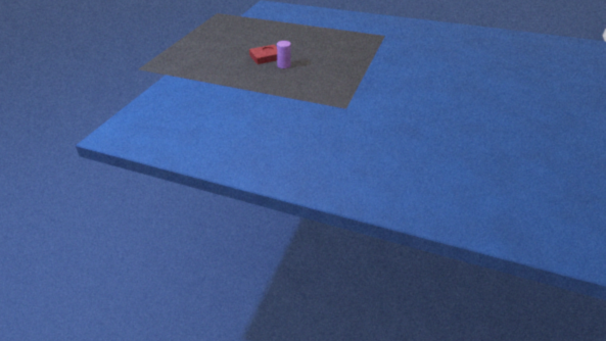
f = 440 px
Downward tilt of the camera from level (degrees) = 40°
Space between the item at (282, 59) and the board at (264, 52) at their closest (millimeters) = 17 mm
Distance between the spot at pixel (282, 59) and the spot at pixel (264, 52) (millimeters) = 72 mm
